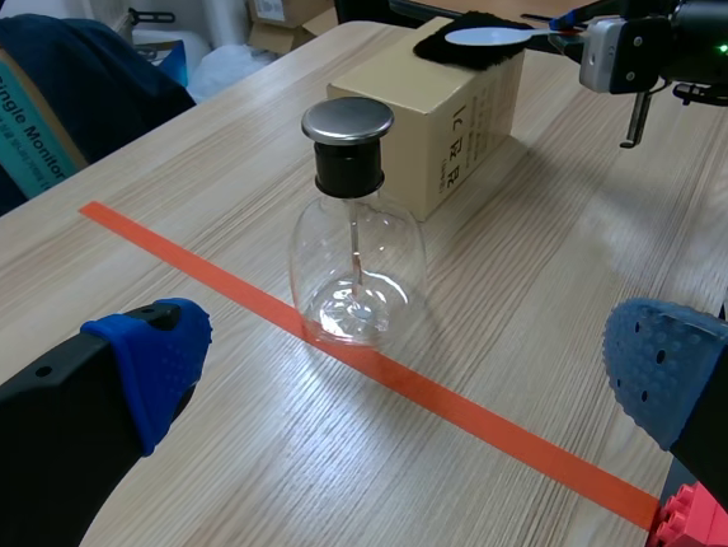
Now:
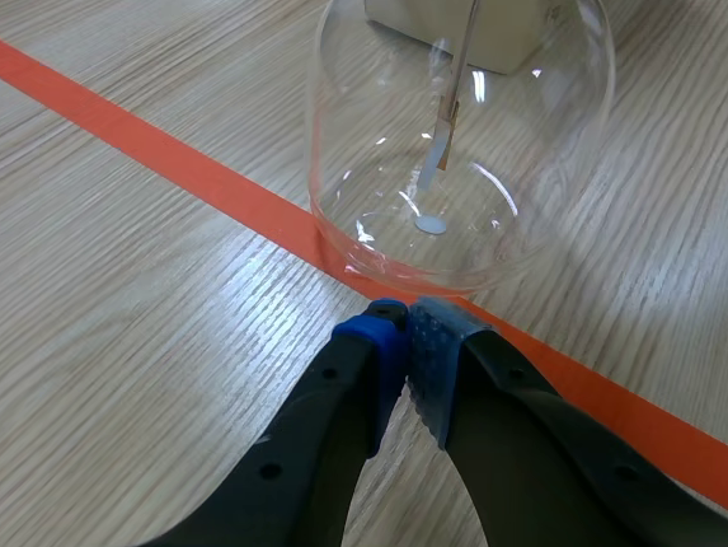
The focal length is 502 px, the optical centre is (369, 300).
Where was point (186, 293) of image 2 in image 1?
[235, 354]
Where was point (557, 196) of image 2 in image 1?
[436, 293]
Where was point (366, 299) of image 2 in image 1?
[326, 354]
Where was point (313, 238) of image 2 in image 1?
[300, 324]
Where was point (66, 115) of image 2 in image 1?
[173, 264]
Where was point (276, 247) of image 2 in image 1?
[280, 329]
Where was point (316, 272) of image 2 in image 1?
[301, 342]
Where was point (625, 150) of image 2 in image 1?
[483, 263]
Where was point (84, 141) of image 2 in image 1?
[182, 279]
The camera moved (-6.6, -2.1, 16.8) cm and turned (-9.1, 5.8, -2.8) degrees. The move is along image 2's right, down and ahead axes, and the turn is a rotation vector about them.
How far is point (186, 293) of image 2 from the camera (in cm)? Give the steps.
Match in image 1: (235, 354)
Lens distortion: small
Without the rotation = (235, 354) rotated by (9.1, -5.8, 2.8) degrees = (179, 266)
Parallax in y = 266 - 293 = -27 px
Pixels from centre = 266 - 300 = -34 px
Depth = (focal length * move down - pixels from centre * move ahead) / parallax = (502 * (-2.1) - (-34) * 16.8) / (-27) = (-1054.2 - (-571.2)) / (-27) = -483 / (-27) = 17.9 cm
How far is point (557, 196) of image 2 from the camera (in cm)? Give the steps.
Match in image 1: (436, 293)
Lens distortion: small
Without the rotation = (436, 293) rotated by (9.1, -5.8, 2.8) degrees = (388, 215)
Parallax in x = 388 - 557 = -169 px
Pixels from centre = 388 - 369 = 19 px
Depth = (focal length * move right - pixels from centre * move ahead) / parallax = (502 * (-6.6) - 19 * 16.8) / (-169) = (-3313.2 - 319.2) / (-169) = -3632.4 / (-169) = 21.5 cm
